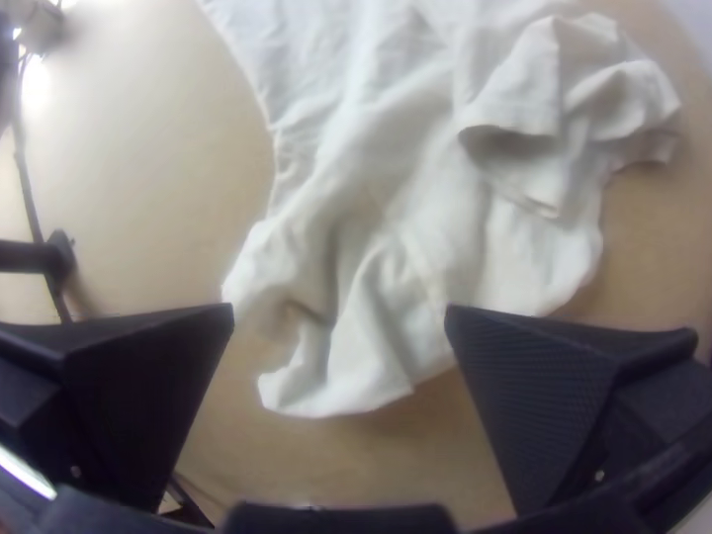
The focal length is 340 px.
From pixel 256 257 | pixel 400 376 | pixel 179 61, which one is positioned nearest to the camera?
pixel 400 376

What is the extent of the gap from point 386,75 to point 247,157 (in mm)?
114

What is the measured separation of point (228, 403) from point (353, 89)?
0.24 metres

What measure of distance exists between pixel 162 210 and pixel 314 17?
0.636 feet

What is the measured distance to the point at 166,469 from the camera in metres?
0.07

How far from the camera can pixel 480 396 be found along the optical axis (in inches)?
3.58

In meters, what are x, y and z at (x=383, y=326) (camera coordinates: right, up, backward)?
(0.015, -0.034, -0.188)

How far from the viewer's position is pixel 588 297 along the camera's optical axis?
207 mm

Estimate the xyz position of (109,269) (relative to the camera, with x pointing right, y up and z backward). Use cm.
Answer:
(-20.2, -0.8, -22.6)

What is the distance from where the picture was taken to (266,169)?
219mm

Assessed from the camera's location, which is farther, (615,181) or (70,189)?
(70,189)

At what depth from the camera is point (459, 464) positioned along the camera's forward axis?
21.2 cm

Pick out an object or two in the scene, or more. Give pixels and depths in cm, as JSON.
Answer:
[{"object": "sleeve cloth", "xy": [351, 345], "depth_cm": 18.1}]

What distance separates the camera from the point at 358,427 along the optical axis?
0.708 ft

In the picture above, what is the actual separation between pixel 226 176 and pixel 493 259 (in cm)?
18.9

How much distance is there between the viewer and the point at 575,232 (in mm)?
194

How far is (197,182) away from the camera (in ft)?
0.73
